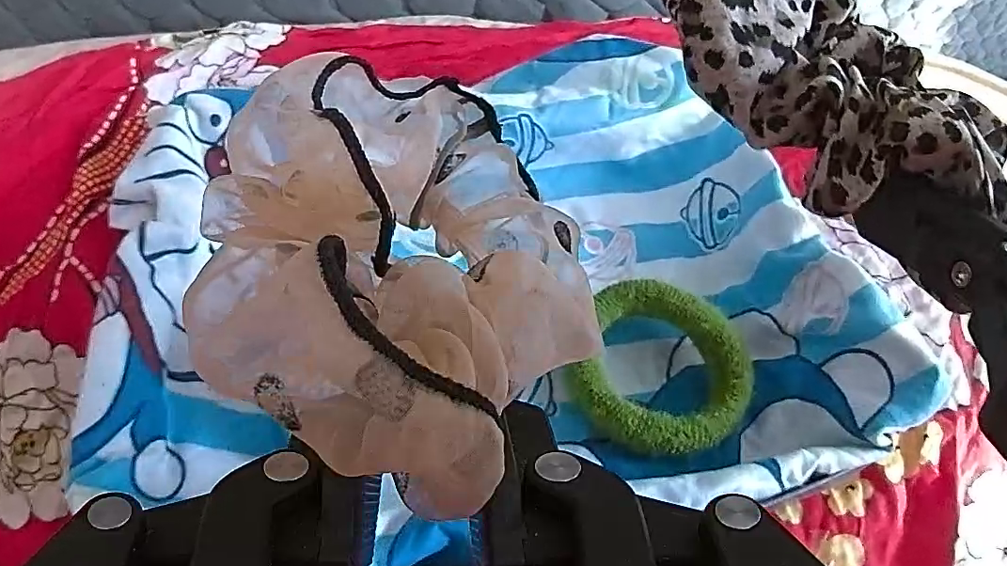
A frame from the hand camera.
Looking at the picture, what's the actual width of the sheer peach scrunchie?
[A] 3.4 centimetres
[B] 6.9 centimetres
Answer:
[B] 6.9 centimetres
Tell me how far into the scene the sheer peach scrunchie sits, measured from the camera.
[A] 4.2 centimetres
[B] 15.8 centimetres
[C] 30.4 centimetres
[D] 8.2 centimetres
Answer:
[D] 8.2 centimetres
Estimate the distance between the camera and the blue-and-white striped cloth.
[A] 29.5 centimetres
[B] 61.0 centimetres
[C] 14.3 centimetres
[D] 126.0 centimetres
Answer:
[A] 29.5 centimetres
